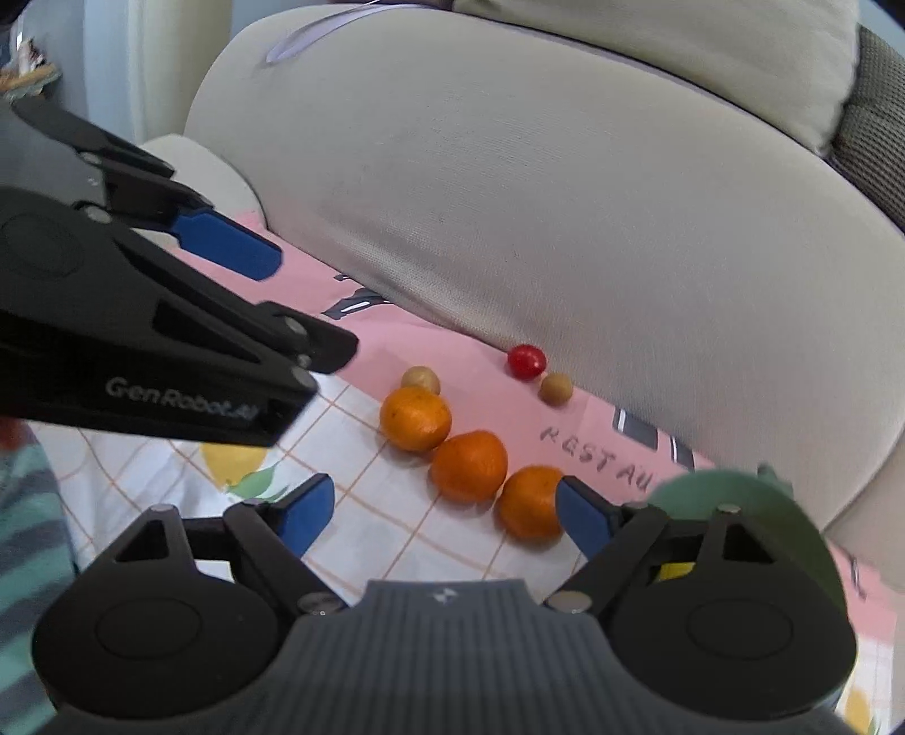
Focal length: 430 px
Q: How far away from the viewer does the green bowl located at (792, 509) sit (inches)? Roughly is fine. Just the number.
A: 7
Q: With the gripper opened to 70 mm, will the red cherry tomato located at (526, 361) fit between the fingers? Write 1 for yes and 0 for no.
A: 1
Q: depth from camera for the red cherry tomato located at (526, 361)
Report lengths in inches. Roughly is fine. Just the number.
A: 13
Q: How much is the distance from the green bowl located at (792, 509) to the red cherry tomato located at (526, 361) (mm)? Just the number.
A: 229
